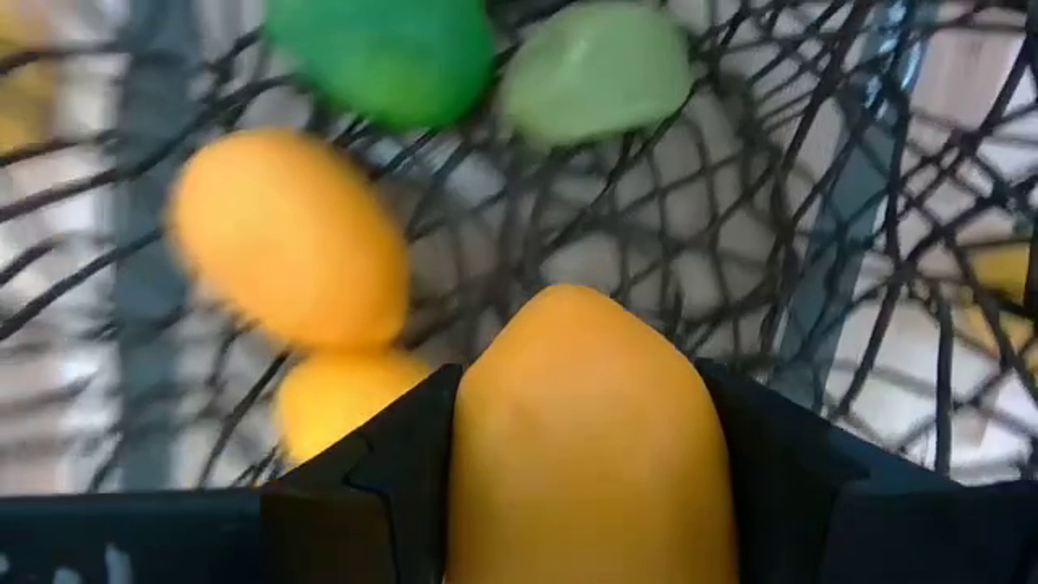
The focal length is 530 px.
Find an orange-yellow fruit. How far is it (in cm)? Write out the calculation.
Position in the image: (341, 386)
Edges: (279, 429), (394, 350)
Span in pixels = √((394 - 279)² + (429 - 350)²) = 140 px
Actual span ≈ 4.6 cm
Distance = focal length × actual span / span in pixels = 530 × 4.6 / 140 = 17.4 cm
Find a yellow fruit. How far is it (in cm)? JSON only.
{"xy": [592, 497], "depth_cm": 7.8}
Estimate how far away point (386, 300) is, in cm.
16.6
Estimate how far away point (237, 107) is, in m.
0.195
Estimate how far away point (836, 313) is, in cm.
21.8
